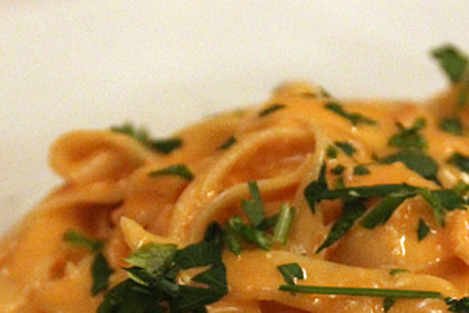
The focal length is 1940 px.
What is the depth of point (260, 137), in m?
0.34
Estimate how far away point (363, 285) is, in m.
0.30
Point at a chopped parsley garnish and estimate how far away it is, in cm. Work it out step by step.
Position in the image: (359, 291)
Opposite edges: (279, 287), (452, 301)
Apparent size = √((452 − 279)² + (301 − 287)²) = 174 px
Real size ≈ 2.6 cm
Distance from the camera = focal length × real size / apparent size = 1940 × 2.6 / 174 = 29.0 cm
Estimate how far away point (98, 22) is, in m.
0.43
